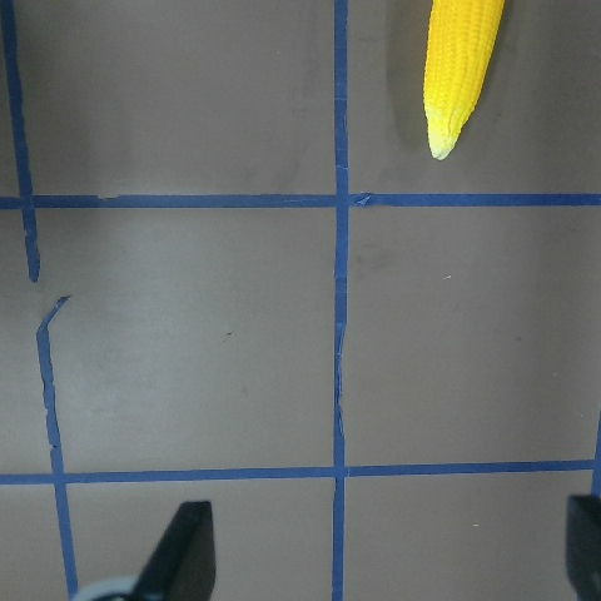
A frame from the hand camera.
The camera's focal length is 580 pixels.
**Question:** Hey, is the cob located at (463, 25) within 30 centimeters of your fingertips right now?
**Answer:** No.

